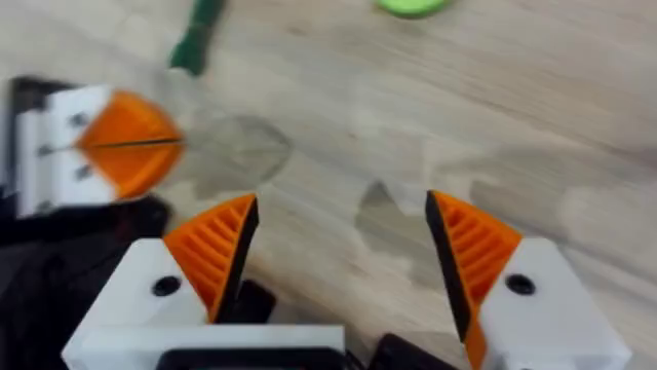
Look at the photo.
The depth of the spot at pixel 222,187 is 17.8 in.
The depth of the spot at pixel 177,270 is 6.8 in.
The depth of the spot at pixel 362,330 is 16.0 in.
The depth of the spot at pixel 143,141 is 10.5 in.
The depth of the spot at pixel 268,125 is 16.8 in.
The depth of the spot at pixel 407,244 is 15.1 in.
